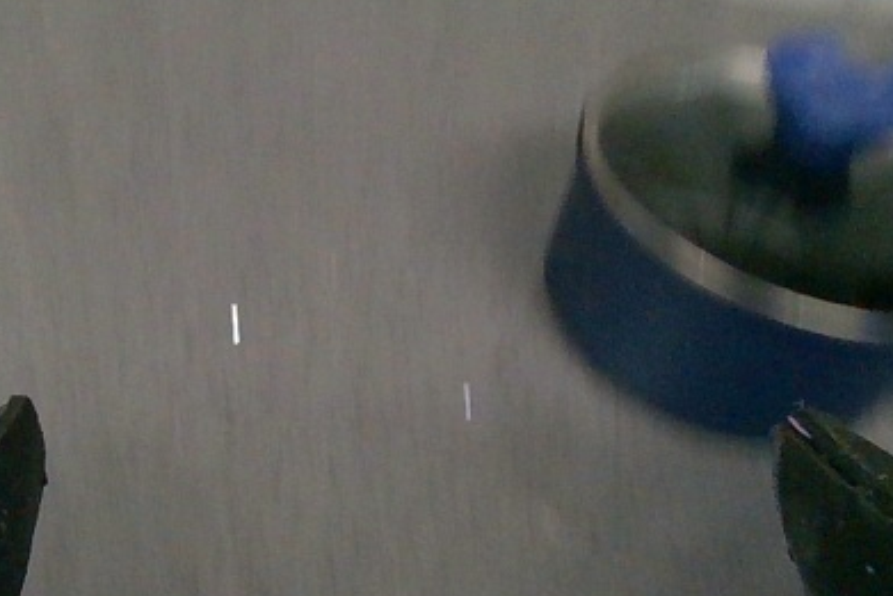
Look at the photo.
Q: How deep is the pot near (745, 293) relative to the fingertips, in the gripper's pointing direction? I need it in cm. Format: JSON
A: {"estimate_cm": 18.8}
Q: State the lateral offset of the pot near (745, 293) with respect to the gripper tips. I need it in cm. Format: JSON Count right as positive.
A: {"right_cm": 14.1}
